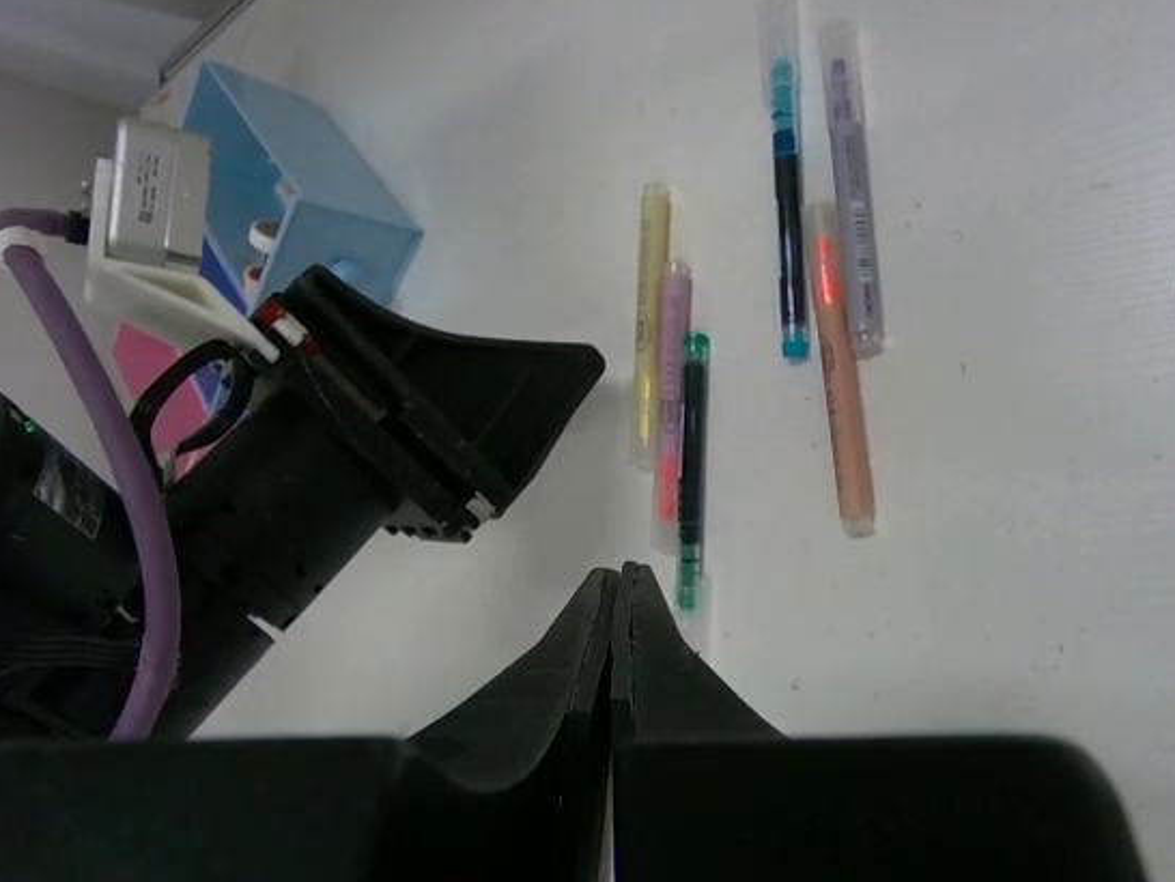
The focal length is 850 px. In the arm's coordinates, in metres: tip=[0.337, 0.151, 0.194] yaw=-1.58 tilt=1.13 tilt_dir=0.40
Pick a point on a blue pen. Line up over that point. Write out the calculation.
Blue pen: at (782, 5)
Going straight down, the gripper lands at: (978, 571)
Gap right in the picture ~ -0.058 m
Gap up in the picture ~ 0.217 m
Picture right, in the arm's axes = (cos(yaw), sin(yaw)) = (cos(-1.58), sin(-1.58)) = (-0.009, -1.000)
Picture up, in the arm's axes = (-sin(yaw), cos(yaw)) = (1.000, -0.009)
Move = gap right * picture right + gap up * picture up = -0.058 * (-0.009, -1.000) + 0.217 * (1.000, -0.009) = (0.218, 0.056) m
Target = tip + move = (0.337, 0.151) + (0.218, 0.056) = (0.555, 0.207) m
Distance to move = sqrt(0.218**2 + 0.056**2) = 0.225 m
Already lined up (within 0.02 m)? 0.225 >= 0.02, so no
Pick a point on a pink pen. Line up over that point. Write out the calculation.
Pink pen: at (676, 313)
Going straight down, the gripper lands at: (978, 571)
Gap right in the picture ~ -0.113 m
Gap up in the picture ~ 0.106 m
Picture right, in the arm's axes = (cos(yaw), sin(yaw)) = (cos(-1.58), sin(-1.58)) = (-0.009, -1.000)
Picture up, in the arm's axes = (-sin(yaw), cos(yaw)) = (1.000, -0.009)
Move = gap right * picture right + gap up * picture up = -0.113 * (-0.009, -1.000) + 0.106 * (1.000, -0.009) = (0.107, 0.112) m
Target = tip + move = (0.337, 0.151) + (0.107, 0.112) = (0.444, 0.263) m
Distance to move = sqrt(0.107**2 + 0.112**2) = 0.155 m
Already lined up (within 0.02 m)? 0.155 >= 0.02, so no
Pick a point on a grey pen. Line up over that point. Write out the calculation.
Grey pen: at (838, 39)
Going straight down, the gripper lands at: (978, 571)
Gap right in the picture ~ -0.034 m
Gap up in the picture ~ 0.191 m
Picture right, in the arm's axes = (cos(yaw), sin(yaw)) = (cos(-1.58), sin(-1.58)) = (-0.009, -1.000)
Picture up, in the arm's axes = (-sin(yaw), cos(yaw)) = (1.000, -0.009)
Move = gap right * picture right + gap up * picture up = -0.034 * (-0.009, -1.000) + 0.191 * (1.000, -0.009) = (0.191, 0.032) m
Target = tip + move = (0.337, 0.151) + (0.191, 0.032) = (0.528, 0.183) m
Distance to move = sqrt(0.191**2 + 0.032**2) = 0.194 m
Already lined up (within 0.02 m)? 0.194 >= 0.02, so no
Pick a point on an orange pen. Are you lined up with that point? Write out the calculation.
Orange pen: at (825, 252)
Going straight down, the gripper lands at: (978, 571)
Gap right in the picture ~ -0.043 m
Gap up in the picture ~ 0.114 m
Picture right, in the arm's axes = (cos(yaw), sin(yaw)) = (cos(-1.58), sin(-1.58)) = (-0.009, -1.000)
Picture up, in the arm's axes = (-sin(yaw), cos(yaw)) = (1.000, -0.009)
Move = gap right * picture right + gap up * picture up = -0.043 * (-0.009, -1.000) + 0.114 * (1.000, -0.009) = (0.114, 0.042) m
Target = tip + move = (0.337, 0.151) + (0.114, 0.042) = (0.451, 0.193) m
Distance to move = sqrt(0.114**2 + 0.042**2) = 0.121 m
Lined up (within 0.02 m)? 0.121 >= 0.02, so no
